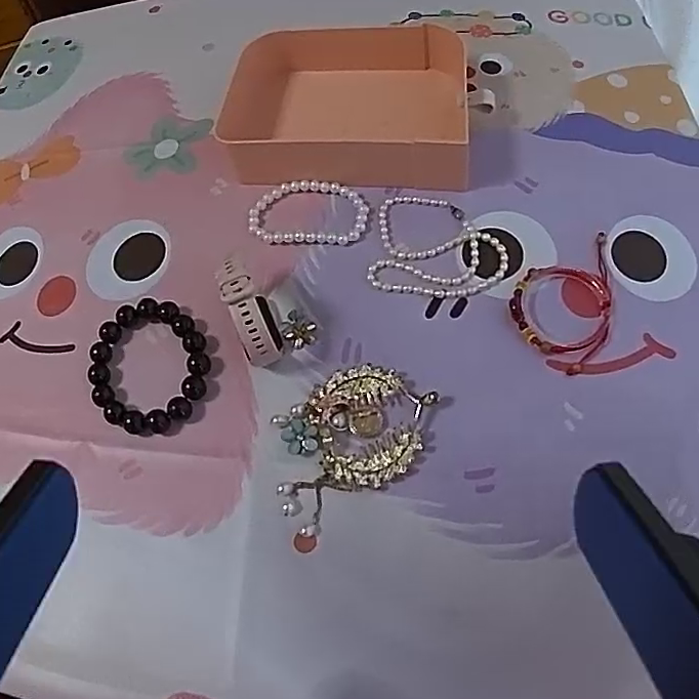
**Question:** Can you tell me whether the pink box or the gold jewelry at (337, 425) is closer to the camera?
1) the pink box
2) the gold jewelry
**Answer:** 2

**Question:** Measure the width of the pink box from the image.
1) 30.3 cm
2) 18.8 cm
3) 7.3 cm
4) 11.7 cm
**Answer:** 2

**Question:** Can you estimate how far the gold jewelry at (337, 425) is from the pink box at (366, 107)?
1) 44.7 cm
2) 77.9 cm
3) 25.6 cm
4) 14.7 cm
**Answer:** 3

